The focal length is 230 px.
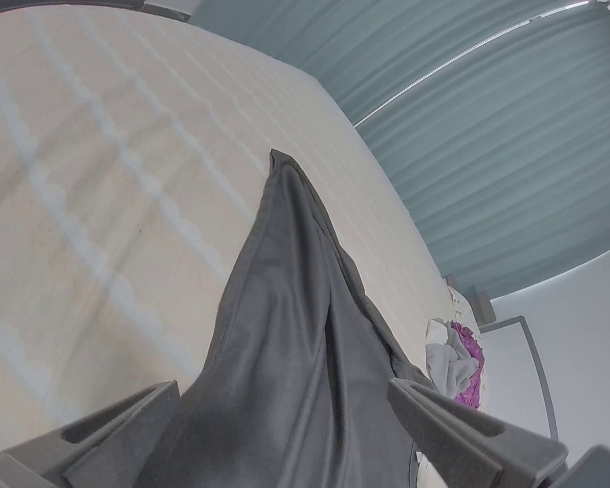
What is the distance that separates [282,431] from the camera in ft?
0.467

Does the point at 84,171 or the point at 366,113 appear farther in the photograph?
the point at 366,113

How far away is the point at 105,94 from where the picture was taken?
160 millimetres

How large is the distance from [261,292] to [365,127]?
153.6cm

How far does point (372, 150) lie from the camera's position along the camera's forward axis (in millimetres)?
1488

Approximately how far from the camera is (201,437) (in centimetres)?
9.9

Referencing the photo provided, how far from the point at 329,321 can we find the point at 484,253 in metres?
1.820

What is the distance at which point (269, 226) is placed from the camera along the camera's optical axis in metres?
0.256

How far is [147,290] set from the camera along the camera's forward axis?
13.2cm

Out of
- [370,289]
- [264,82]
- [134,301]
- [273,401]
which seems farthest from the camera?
[264,82]

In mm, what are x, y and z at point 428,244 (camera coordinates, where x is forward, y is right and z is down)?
(1631, 931, -16)

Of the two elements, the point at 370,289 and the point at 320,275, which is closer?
the point at 320,275

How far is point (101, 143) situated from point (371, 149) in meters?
1.575

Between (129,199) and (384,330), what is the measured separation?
14.76 inches

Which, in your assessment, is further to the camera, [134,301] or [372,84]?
[372,84]

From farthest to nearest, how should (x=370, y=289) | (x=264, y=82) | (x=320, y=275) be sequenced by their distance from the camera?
(x=264, y=82), (x=370, y=289), (x=320, y=275)

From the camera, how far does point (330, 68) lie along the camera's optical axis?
131.1cm

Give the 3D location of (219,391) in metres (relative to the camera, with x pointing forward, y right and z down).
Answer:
(0.125, -0.056, 0.097)

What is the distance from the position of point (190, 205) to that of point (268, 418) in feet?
0.621

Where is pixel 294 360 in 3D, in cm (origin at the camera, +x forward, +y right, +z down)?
(18.8, -0.8, 10.4)

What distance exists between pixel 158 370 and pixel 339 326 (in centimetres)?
19.5

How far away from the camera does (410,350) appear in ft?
1.440

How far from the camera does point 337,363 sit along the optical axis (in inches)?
8.95
